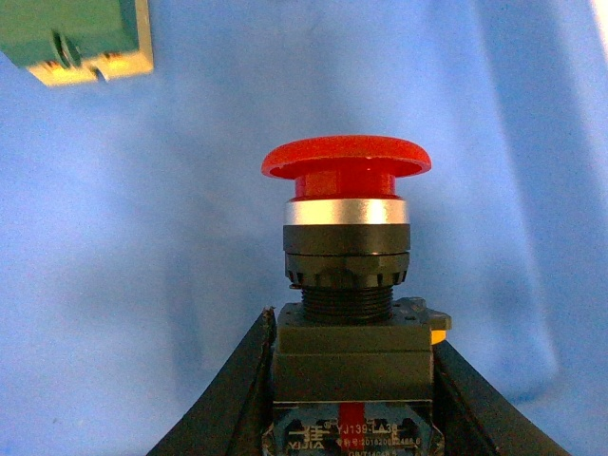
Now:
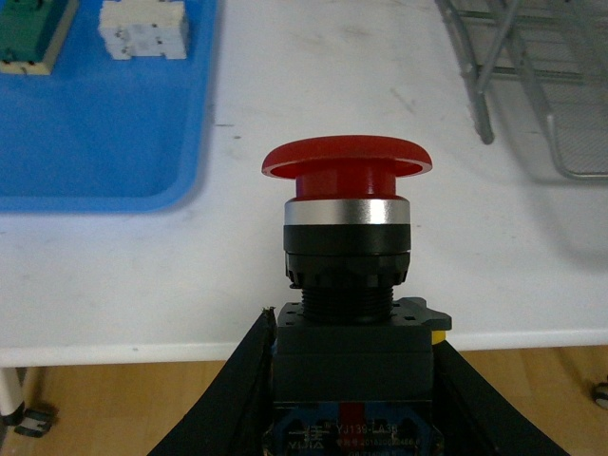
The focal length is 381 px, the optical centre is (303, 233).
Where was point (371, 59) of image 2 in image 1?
out of view
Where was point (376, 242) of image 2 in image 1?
moved
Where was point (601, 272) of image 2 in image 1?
out of view
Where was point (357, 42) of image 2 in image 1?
out of view
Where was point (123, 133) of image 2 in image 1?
out of view
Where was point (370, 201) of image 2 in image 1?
moved
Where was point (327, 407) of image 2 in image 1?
moved
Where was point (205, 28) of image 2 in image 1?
out of view
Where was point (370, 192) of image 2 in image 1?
moved
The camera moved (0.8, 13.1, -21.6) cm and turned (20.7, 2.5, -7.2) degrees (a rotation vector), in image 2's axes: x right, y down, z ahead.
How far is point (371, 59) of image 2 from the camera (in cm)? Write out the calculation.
Same point in image 1: out of view, so can't triangulate
Depth ≈ 42.0 cm
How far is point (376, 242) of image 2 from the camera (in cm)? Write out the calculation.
Same point in image 1: it moved, so can't triangulate
Depth ≈ 7.6 cm
